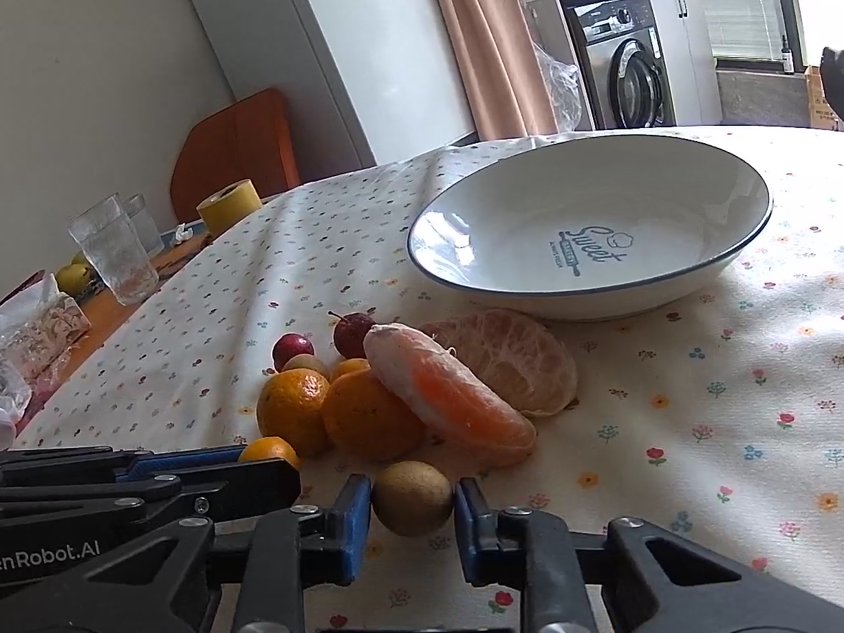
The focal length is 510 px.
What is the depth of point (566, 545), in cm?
8.3
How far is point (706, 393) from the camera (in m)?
0.178
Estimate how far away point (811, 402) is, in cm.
15.2
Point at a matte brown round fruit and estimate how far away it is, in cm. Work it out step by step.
Pixel: (413, 496)
Endpoints: (412, 461), (412, 537)
Apparent size = 537 - 461 = 76 px
Actual size ≈ 2.1 cm
Depth = focal length × actual size / apparent size = 510 × 2.1 / 76 = 14.1 cm
